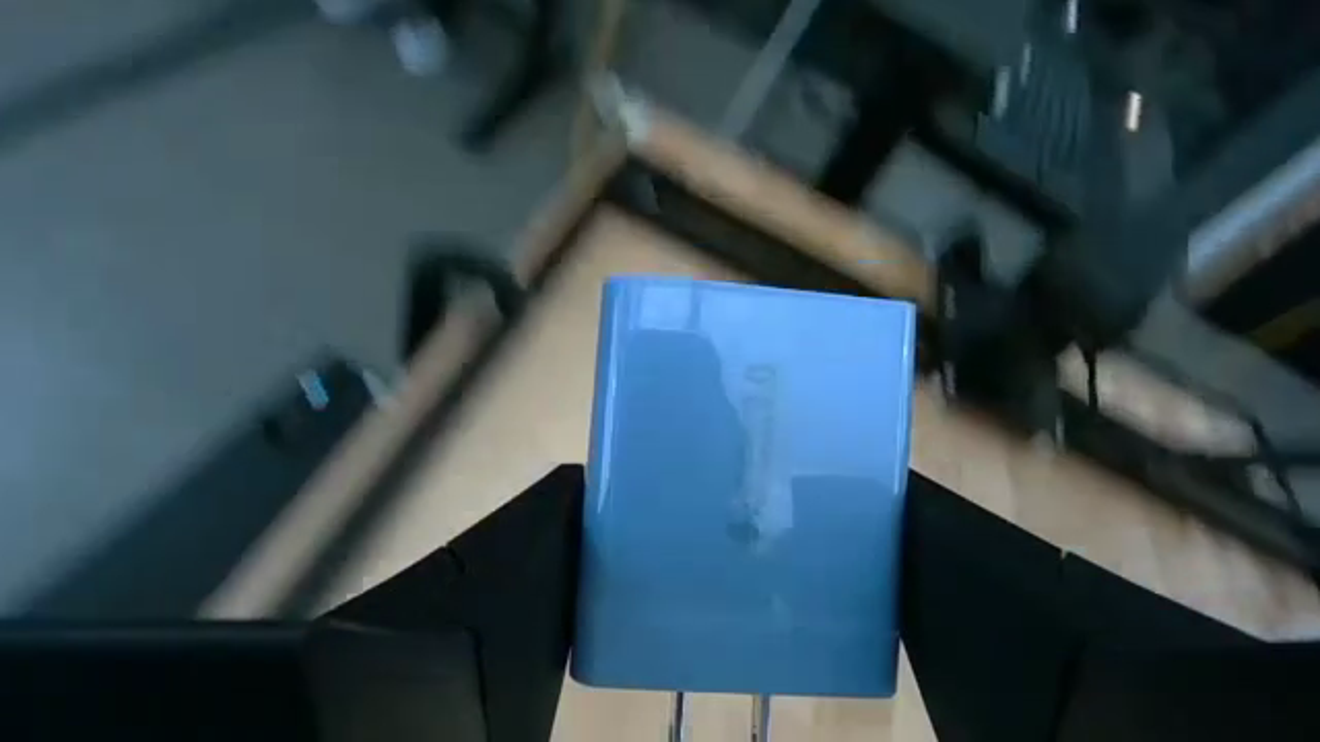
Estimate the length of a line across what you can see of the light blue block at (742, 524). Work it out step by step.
Actual size ≈ 5.9 cm
Edge pixels: (733, 692), (756, 286)
Apparent size = √((756 − 733)² + (692 − 286)²) = 407 px
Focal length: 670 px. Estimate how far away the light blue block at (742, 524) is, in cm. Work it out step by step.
Depth = focal length × actual size ÷ apparent size = 670 × 5.9 ÷ 407 = 9.7 cm
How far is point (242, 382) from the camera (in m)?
1.234
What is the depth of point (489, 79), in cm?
215.5
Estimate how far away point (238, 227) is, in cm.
144.1
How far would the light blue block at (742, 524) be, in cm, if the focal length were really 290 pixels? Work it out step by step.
Depth = focal length × actual size ÷ apparent size = 290 × 5.9 ÷ 407 = 4.2 cm
